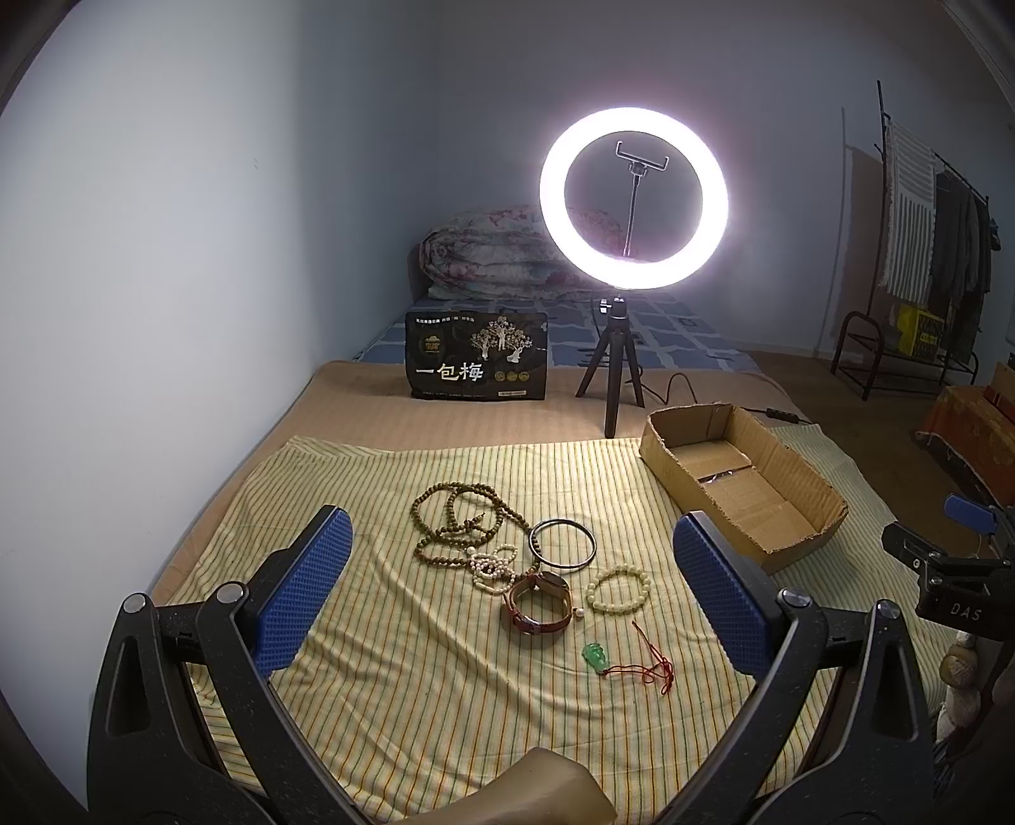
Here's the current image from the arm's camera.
Operator: Where in the image do you see a striped yellow cloth, and how far from the camera (in centimetres)? Answer "NOT_FOUND" if you can't see it.
Robot: (394,686), 24.9 cm
Operator: what depth is the green pendant at (594,655) at
Tell me briefly. Answer "NOT_FOUND" if you can't see it.
Robot: The range from the camera to the green pendant at (594,655) is 27.4 cm.
Operator: Find a black snack bag and give the pixel. Answer "NOT_FOUND" if you can't see it.
Robot: (478,356)
